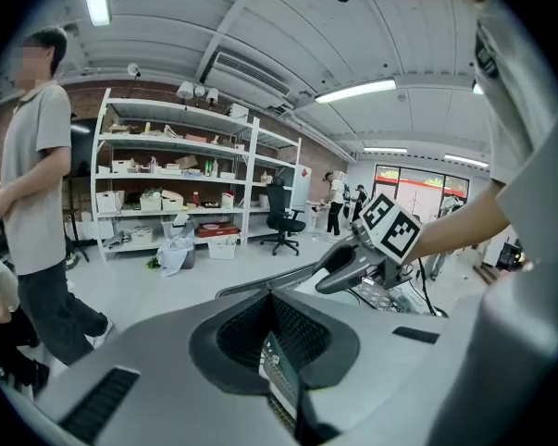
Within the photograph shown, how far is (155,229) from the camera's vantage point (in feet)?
5.453

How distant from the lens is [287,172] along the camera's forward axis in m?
2.697

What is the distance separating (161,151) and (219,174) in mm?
986

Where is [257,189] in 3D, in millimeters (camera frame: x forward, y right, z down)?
(2669, -417, -666)

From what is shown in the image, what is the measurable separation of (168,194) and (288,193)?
6.546 ft

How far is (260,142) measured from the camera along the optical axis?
2.433 meters

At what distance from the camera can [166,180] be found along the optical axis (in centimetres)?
162.2

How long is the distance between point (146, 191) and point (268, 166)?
218.2 centimetres

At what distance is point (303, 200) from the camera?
2953 mm

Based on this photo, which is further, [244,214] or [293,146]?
[293,146]

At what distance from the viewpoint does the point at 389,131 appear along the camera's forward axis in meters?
2.601

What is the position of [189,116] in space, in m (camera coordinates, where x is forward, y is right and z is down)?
(1.297, -1.125, -1.361)

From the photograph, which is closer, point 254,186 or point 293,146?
point 254,186

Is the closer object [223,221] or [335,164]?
[223,221]

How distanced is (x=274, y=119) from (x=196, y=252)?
295.5 cm

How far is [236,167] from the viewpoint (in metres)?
2.305

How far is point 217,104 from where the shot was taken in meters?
1.753

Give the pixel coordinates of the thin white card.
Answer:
(280, 377)
